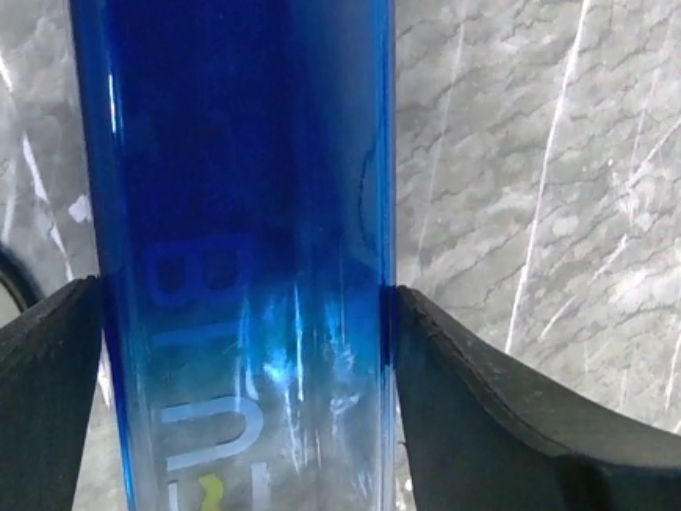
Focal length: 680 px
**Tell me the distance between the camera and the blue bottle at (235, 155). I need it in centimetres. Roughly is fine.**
14 centimeters.

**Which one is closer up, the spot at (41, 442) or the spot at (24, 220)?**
The spot at (41, 442).

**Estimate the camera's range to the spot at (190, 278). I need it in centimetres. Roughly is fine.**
15 centimeters.

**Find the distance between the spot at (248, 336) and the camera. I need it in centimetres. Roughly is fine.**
15 centimeters.

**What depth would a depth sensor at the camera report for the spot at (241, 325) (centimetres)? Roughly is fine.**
15 centimeters.

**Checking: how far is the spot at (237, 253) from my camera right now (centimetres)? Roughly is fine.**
15 centimeters.

